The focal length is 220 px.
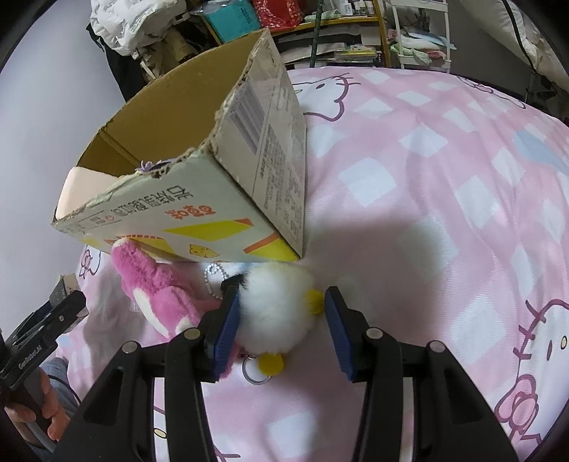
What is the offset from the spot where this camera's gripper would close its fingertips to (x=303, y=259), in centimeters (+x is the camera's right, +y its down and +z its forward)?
(1.2, -2.0, 1.8)

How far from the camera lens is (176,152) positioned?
0.798ft

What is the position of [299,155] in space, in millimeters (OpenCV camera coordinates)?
(12, -60, 157)

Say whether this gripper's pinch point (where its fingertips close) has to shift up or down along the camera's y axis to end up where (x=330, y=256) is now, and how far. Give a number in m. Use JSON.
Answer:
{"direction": "up", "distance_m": 0.023}

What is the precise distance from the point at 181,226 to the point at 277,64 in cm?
12.5

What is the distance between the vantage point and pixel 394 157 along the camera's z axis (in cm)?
15.6

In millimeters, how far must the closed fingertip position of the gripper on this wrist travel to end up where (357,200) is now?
84

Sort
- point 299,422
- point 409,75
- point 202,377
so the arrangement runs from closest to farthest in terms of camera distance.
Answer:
point 202,377 < point 299,422 < point 409,75

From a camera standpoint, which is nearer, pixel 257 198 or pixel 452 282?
pixel 257 198

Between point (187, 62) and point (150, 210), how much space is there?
0.478 feet

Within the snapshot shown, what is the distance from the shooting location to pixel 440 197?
0.128m

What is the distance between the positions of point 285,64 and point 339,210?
94.9 cm

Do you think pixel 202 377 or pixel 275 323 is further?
pixel 275 323

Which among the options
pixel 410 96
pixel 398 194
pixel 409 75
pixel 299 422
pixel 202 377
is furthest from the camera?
pixel 409 75

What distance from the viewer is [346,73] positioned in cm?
24.0

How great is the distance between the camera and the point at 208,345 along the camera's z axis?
72mm

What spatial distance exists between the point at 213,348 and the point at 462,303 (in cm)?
13.9

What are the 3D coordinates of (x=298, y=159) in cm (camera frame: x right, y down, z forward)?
(1.1, -5.6, 15.3)

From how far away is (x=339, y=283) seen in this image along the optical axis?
0.132 metres

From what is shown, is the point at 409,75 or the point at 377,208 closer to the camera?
the point at 377,208

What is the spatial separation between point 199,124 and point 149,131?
2.75 inches

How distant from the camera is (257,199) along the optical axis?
3.31 inches

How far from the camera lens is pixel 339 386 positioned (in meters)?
0.107

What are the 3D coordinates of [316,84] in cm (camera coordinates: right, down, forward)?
(4.5, -20.7, 24.6)

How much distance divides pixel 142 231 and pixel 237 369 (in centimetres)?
11.2

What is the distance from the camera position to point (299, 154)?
15.7cm

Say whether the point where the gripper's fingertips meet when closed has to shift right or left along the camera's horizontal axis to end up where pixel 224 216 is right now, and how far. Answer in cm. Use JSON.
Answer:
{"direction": "left", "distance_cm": 2.6}
